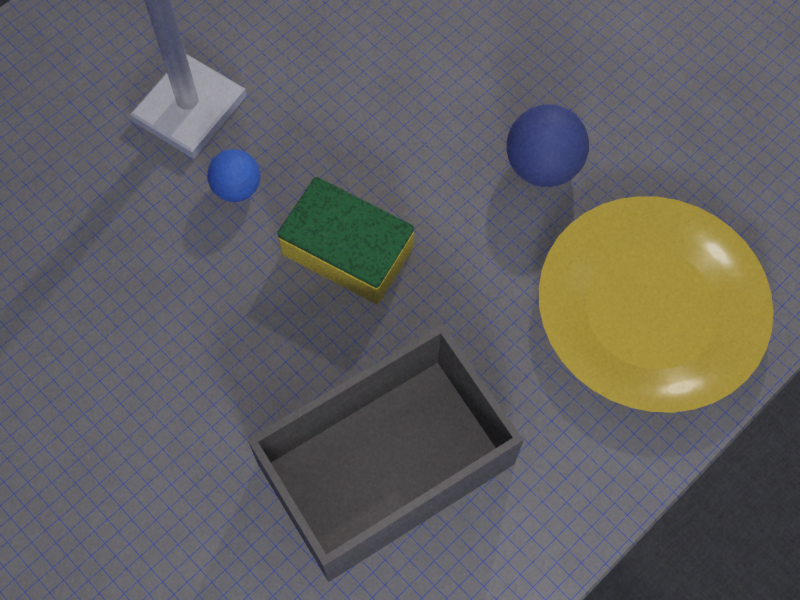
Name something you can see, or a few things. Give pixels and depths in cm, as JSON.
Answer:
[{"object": "ball", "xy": [547, 145], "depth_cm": 91.3}, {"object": "plate", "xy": [655, 304], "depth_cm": 92.5}]

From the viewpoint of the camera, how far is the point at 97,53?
3.336 ft

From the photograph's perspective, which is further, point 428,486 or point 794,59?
point 794,59

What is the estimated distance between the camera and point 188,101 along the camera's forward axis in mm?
967

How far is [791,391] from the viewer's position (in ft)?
5.678

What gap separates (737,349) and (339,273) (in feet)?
1.029

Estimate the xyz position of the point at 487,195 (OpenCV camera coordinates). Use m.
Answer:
(0.072, -0.087, 0.966)

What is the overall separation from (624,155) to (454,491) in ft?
1.099

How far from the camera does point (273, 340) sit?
915mm

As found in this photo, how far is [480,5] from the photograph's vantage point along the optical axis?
3.409 feet

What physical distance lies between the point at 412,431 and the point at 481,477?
2.76 inches

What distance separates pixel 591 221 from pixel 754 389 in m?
0.182

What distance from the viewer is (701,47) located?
1.023 m

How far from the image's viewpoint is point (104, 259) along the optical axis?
941 mm

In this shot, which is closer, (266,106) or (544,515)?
(544,515)

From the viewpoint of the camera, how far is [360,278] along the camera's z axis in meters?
0.895

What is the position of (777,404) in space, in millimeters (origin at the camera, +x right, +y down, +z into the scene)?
(558, 154, 1723)

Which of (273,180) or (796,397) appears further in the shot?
(796,397)
